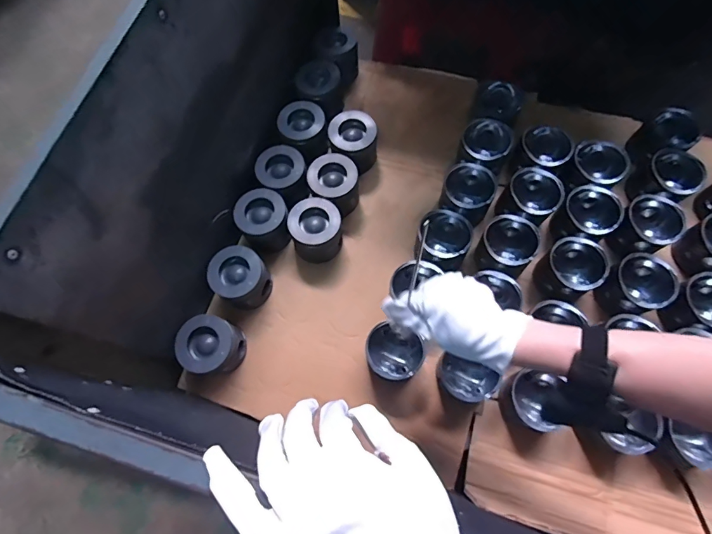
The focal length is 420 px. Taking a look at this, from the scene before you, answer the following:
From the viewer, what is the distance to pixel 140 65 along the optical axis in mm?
422

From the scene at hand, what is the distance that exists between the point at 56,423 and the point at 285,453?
0.158 metres

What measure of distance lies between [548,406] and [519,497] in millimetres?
248

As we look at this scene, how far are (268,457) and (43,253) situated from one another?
0.280m

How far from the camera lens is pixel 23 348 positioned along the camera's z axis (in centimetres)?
37.5

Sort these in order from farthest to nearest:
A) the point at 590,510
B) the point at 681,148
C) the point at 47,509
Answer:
the point at 47,509
the point at 681,148
the point at 590,510

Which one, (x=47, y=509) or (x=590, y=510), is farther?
(x=47, y=509)

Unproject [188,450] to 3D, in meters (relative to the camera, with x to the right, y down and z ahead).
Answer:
(-0.111, 0.122, 0.279)

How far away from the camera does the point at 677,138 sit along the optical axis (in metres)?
0.704

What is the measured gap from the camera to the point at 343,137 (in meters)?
0.741

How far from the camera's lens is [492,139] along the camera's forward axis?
2.425 ft

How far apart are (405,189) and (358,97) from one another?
0.721 feet

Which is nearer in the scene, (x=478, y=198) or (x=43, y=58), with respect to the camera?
(x=478, y=198)

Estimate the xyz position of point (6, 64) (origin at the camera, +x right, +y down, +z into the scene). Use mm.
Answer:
(-1054, -612, 1272)

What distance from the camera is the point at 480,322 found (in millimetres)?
434

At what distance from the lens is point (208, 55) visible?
0.518 m

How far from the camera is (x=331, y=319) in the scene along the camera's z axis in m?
0.682

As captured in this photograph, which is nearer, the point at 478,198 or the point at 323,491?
the point at 323,491

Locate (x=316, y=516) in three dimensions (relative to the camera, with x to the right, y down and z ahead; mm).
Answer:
(-23, 142, 240)

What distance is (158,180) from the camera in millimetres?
496

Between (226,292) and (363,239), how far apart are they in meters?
0.245

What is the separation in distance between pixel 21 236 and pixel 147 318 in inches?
8.91

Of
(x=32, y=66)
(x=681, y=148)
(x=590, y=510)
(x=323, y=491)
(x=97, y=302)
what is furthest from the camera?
(x=32, y=66)
